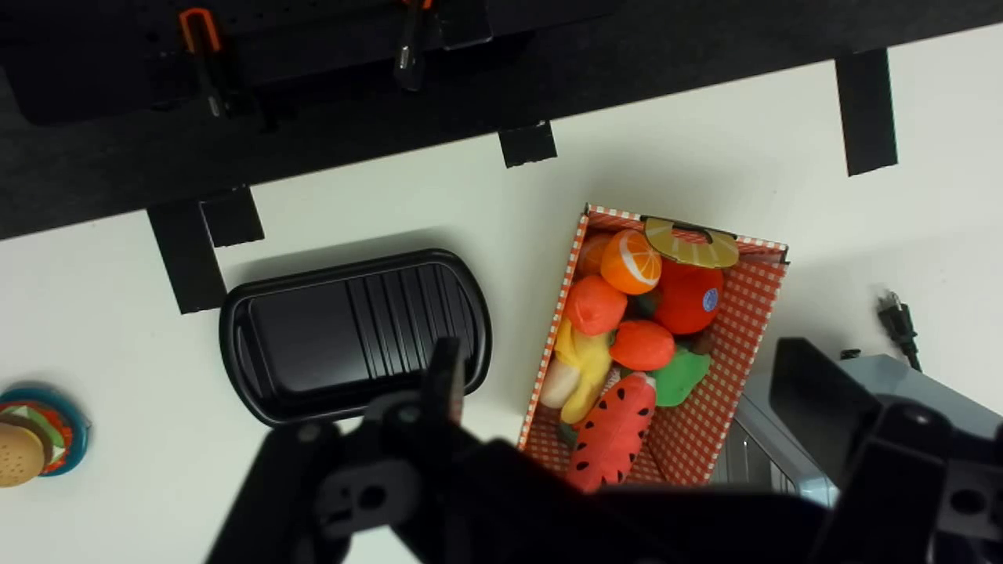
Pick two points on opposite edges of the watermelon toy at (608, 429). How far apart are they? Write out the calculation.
True size ≈ 5.5 cm
Edge pixels: (586, 418), (642, 446)
Size in pixels = √((642 − 586)² + (446 − 418)²) = 63 px
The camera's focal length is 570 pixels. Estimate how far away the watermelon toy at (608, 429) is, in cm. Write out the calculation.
Distance = focal length × true size ÷ size in pixels = 570 × 5.5 ÷ 63 = 49.8 cm
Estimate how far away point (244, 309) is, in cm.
56.4
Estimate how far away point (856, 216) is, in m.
0.566
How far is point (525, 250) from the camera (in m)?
0.564
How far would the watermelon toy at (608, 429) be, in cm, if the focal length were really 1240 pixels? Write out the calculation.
Distance = focal length × true size ÷ size in pixels = 1240 × 5.5 ÷ 63 = 108.3 cm
